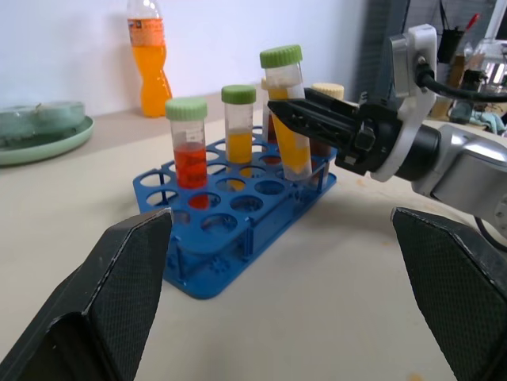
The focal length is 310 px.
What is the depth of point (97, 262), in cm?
6.5
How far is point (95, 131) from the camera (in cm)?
54.5
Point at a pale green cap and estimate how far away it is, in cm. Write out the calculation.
Pixel: (234, 94)
Edge pixels: (222, 94), (255, 94)
Size in the image = 255 - 222 = 33 px
True size ≈ 3.1 cm
Depth = focal length · true size / size in the image = 310 · 3.1 / 33 = 29.1 cm
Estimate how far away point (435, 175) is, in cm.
25.3
